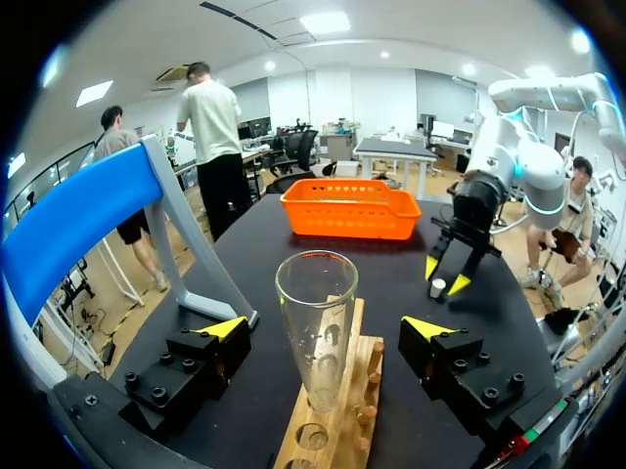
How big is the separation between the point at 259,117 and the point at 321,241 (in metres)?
5.801

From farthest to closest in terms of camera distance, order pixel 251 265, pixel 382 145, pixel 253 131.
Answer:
pixel 253 131
pixel 382 145
pixel 251 265

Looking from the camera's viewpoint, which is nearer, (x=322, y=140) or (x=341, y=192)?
(x=341, y=192)

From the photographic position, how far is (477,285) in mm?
296

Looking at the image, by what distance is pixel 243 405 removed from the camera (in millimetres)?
171

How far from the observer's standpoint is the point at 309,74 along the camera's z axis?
3870 millimetres

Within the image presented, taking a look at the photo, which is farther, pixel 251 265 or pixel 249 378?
pixel 251 265

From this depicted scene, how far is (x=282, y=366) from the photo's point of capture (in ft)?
0.716

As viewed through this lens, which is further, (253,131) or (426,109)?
(253,131)

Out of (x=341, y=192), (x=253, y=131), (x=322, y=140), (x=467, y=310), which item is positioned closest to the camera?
(x=467, y=310)

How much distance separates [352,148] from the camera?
373.6cm

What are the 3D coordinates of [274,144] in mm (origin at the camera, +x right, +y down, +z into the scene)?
(-1121, -2318, 4314)

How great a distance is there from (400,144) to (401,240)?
6.676 ft

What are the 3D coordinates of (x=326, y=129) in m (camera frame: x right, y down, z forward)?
(0.062, -2.207, 3.557)

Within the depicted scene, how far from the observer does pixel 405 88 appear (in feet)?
11.759

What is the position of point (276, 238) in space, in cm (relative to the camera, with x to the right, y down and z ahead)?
(-10.5, -1.2, 46.2)

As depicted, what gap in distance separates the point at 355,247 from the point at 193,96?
126.5 cm

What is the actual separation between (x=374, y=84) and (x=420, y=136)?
5.403ft

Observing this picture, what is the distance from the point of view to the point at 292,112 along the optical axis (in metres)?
4.513

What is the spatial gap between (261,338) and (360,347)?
5.17 inches

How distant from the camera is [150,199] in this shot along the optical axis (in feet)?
0.489

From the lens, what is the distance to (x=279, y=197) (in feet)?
2.226

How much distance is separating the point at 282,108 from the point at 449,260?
5.606 meters
